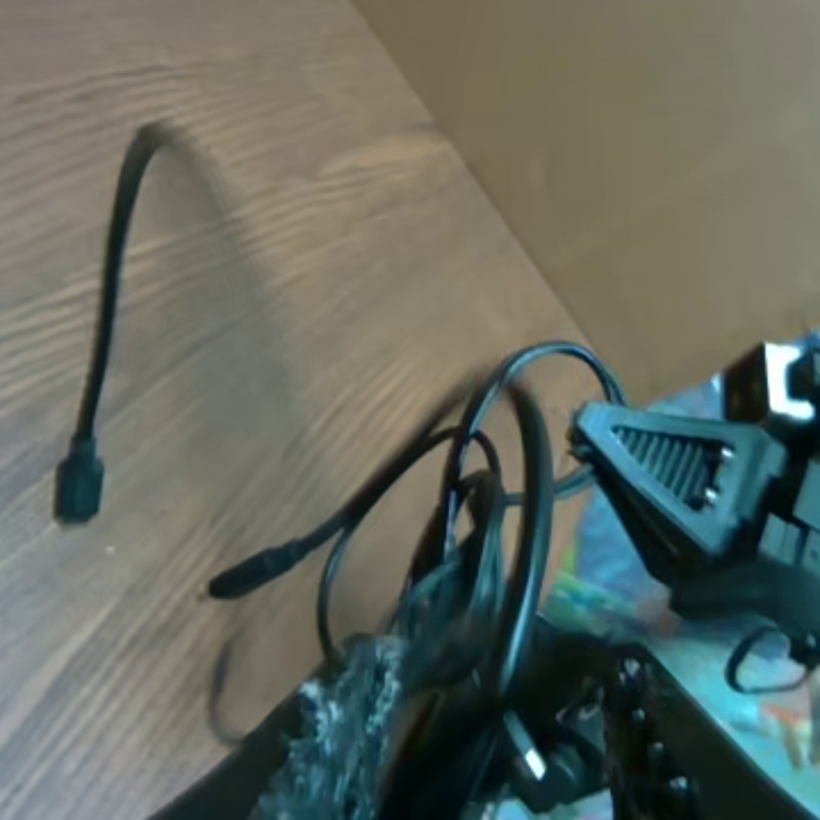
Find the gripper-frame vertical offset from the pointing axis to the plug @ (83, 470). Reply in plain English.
Move 5.5 inches down.
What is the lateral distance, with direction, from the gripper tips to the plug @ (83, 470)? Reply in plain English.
9.3 inches to the left, roughly.
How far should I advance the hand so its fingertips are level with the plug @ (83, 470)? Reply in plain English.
I'd say 11.2 inches.
